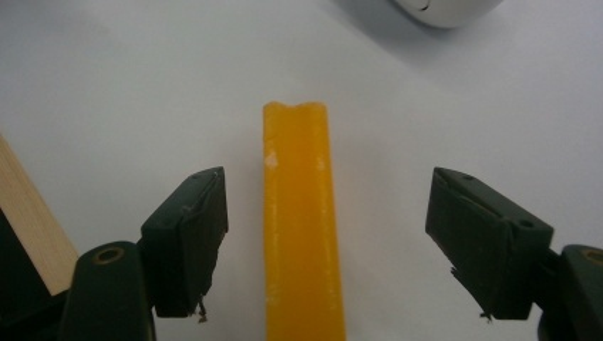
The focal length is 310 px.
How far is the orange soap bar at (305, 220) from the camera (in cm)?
12.0
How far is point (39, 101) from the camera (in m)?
0.21
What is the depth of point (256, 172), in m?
0.20
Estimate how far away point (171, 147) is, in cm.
20.0
